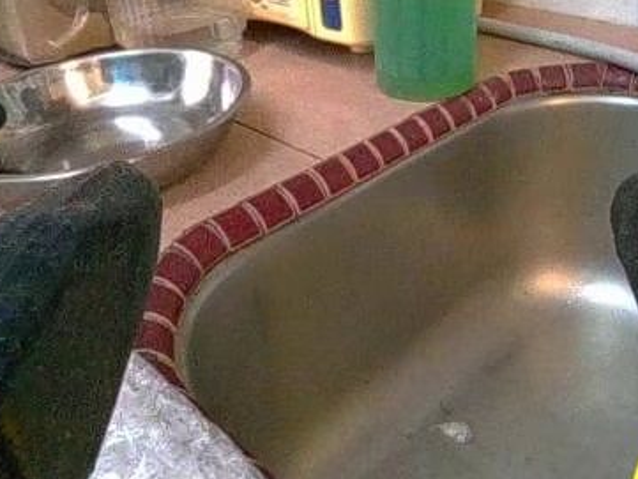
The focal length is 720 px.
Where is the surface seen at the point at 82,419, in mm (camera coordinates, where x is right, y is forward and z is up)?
(-24, 75, -18)

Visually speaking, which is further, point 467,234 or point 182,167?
point 467,234

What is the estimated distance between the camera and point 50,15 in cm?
46.9

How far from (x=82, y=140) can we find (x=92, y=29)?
13.3 cm

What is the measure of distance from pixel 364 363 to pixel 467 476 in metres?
0.08

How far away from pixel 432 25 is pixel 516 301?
0.614ft

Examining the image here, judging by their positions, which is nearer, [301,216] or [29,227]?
[29,227]

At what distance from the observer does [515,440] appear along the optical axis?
0.39 metres

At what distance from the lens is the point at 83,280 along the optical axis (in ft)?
0.24

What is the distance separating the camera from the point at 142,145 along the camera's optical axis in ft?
1.27

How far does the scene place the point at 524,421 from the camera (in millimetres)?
404

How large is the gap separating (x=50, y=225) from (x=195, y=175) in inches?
10.78

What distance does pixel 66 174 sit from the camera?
0.31 meters

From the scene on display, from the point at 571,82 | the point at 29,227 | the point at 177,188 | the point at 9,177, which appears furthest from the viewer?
the point at 571,82

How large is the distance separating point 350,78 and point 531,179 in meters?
0.13

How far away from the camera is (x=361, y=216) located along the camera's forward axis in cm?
35.6

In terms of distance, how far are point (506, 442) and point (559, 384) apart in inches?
2.09

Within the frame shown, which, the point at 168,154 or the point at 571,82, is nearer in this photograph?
the point at 168,154

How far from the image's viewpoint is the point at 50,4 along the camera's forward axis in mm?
466

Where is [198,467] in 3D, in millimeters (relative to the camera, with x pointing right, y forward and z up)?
(-29, 177, -54)

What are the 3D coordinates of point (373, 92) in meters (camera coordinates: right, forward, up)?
(0.033, 0.417, 0.088)

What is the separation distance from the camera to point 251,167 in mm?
352

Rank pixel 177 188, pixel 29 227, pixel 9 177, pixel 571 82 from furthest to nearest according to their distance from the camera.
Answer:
pixel 571 82, pixel 177 188, pixel 9 177, pixel 29 227
